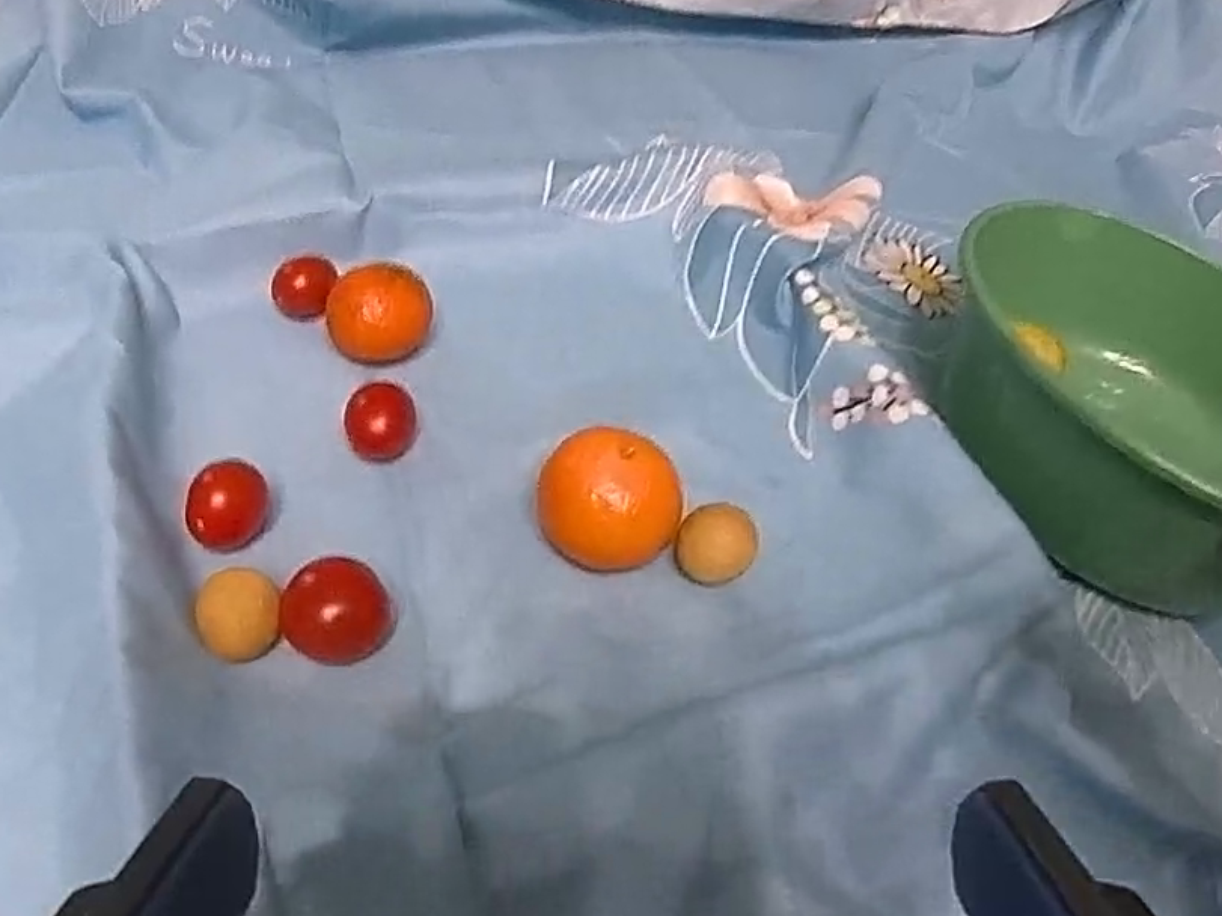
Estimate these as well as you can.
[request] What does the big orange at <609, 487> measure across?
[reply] 4.5 cm
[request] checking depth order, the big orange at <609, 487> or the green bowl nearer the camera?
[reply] The big orange
